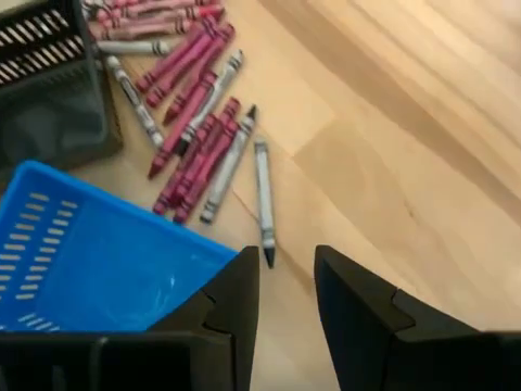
To center the grey crayon at <144, 117> on the tool axis, the gripper moves 4 inches to the left and 1 inch up.
The black basket at <12, 99> appears at a camera distance of 11 inches.
The side-to-side move that centers the gripper on the black basket at <12, 99> is 8 inches to the left.
Depth-wise, along the approach, the grey crayon at <144, 117> lies in front of the fingers by 7 inches.
